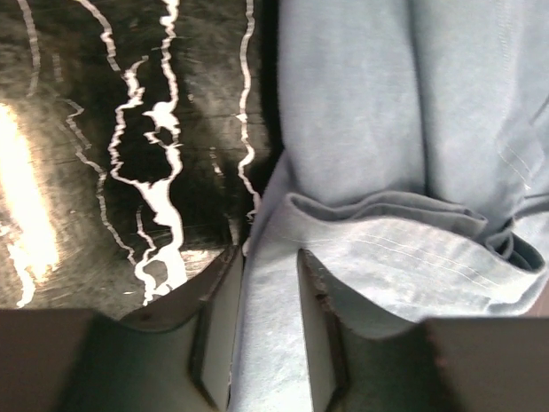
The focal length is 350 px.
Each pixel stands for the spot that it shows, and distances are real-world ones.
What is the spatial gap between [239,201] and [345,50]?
0.07 m

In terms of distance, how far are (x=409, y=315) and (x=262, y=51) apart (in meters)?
0.18

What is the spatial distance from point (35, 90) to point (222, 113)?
0.191 ft

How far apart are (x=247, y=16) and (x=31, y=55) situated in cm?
6.7

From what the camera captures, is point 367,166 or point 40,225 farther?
point 367,166

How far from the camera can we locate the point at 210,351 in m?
0.08

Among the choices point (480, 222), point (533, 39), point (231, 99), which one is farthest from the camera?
point (480, 222)

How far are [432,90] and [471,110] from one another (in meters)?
0.02

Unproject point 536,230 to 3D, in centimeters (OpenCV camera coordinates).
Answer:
(17.3, 1.6, 22.6)

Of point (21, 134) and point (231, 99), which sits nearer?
point (21, 134)

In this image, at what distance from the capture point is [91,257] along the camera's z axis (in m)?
0.13

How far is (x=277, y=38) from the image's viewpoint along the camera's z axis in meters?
0.13

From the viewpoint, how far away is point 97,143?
0.12m

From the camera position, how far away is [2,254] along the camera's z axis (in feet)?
0.39

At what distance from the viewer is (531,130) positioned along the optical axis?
19.0 cm

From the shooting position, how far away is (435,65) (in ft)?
0.44

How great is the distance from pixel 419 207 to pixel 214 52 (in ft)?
0.38

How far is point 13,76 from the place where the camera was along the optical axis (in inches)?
3.89

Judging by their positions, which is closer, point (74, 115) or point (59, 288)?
point (74, 115)

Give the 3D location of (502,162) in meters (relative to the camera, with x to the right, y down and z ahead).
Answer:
(0.118, -0.023, 0.177)

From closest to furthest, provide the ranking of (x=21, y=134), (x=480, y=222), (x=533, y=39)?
(x=21, y=134) → (x=533, y=39) → (x=480, y=222)

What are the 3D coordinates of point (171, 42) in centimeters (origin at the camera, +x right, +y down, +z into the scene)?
(-3.3, -5.3, 11.2)

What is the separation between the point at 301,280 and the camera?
0.454ft
